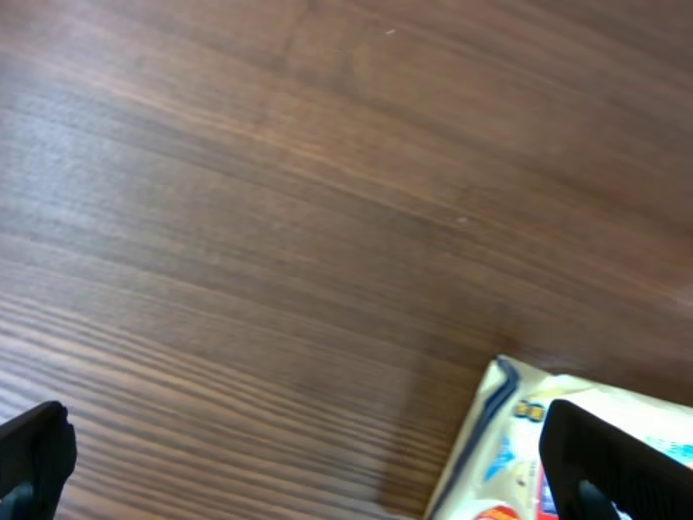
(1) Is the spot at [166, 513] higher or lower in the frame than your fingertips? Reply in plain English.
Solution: The spot at [166, 513] is lower in the frame.
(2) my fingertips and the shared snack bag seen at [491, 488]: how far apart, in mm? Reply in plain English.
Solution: roughly 226 millimetres
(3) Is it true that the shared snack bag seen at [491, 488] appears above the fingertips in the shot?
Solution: no
